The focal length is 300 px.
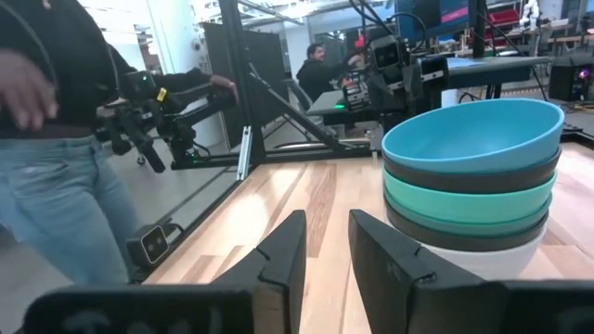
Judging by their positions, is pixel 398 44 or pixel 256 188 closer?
pixel 398 44

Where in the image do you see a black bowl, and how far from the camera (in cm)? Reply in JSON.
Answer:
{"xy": [436, 235], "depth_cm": 26.6}

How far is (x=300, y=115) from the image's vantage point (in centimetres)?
75.5

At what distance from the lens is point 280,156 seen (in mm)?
812

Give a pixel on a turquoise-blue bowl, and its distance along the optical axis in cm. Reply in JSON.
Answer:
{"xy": [473, 134], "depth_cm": 33.8}

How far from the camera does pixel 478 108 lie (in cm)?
33.1

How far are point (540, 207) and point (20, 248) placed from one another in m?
3.384

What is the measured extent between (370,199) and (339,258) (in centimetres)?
17.2

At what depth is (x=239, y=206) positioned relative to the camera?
59.0 centimetres

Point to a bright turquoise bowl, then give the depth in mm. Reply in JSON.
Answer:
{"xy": [469, 200], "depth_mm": 238}

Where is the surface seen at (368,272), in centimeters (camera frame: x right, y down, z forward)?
(2.0, 3.0, 8.6)

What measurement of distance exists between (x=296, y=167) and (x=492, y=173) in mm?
551

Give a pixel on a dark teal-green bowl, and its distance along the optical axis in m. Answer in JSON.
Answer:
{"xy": [465, 221], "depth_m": 0.247}

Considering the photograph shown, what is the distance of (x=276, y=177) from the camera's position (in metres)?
0.707

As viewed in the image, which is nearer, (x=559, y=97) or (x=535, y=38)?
(x=559, y=97)

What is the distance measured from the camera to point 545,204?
251mm

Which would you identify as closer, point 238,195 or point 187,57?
point 238,195

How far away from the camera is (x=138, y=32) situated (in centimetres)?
407.5

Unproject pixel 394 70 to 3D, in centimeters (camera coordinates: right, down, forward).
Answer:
(17.6, -17.8, 54.7)

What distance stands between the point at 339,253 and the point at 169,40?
4.306 meters

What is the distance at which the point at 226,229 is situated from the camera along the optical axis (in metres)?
0.508

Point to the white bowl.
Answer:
(469, 264)
